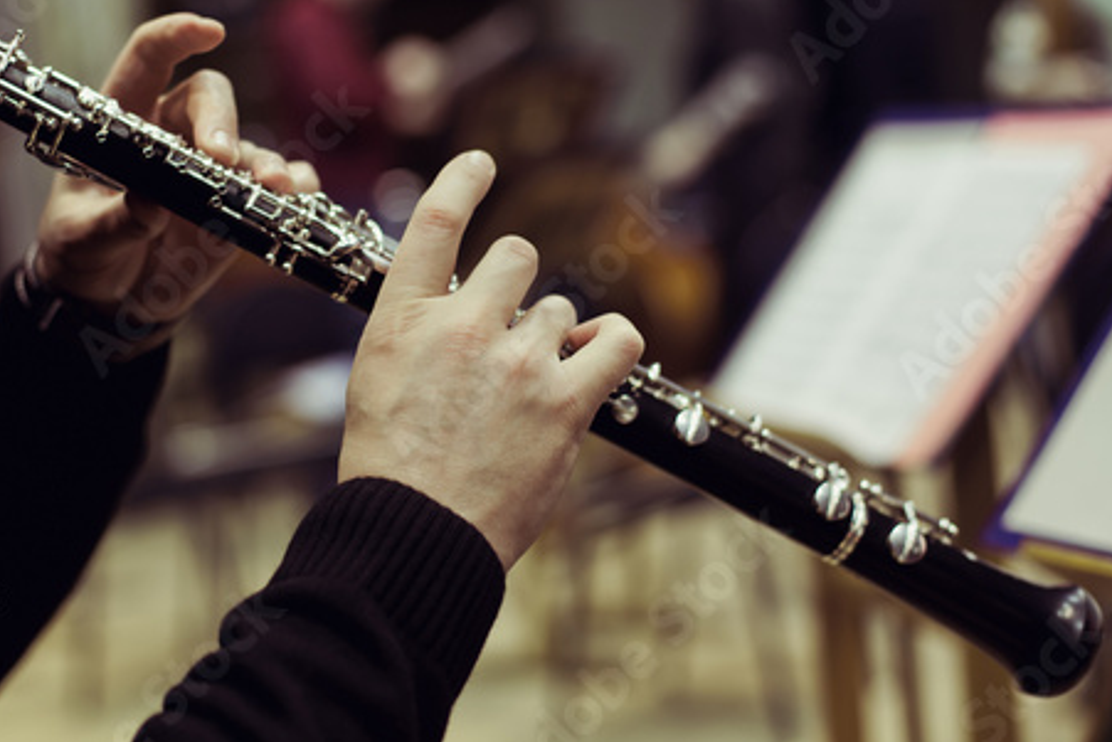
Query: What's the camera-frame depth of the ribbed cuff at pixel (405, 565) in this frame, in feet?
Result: roughly 2.4 feet
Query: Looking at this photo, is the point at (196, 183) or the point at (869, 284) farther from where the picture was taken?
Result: the point at (869, 284)
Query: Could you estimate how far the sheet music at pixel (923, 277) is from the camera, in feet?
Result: roughly 4.1 feet
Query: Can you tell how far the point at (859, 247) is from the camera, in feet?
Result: roughly 4.4 feet
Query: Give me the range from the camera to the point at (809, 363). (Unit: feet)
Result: roughly 4.3 feet
